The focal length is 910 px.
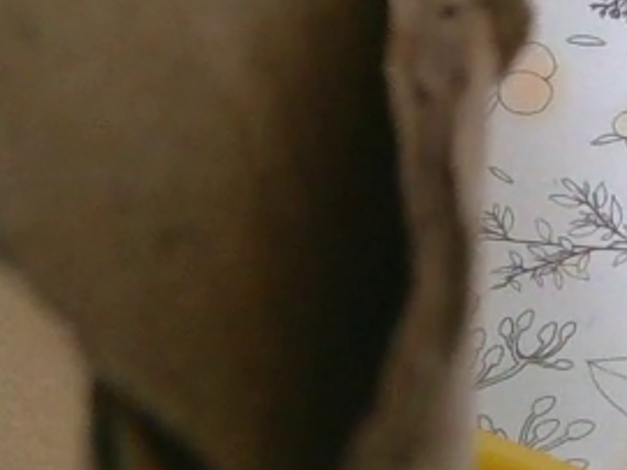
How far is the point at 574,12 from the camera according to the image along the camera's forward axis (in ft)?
0.579

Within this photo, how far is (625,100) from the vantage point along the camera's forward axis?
0.180 meters

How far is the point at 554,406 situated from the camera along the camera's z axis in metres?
0.197

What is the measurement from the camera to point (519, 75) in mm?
181

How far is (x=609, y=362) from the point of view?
19.4 centimetres

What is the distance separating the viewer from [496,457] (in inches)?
3.39
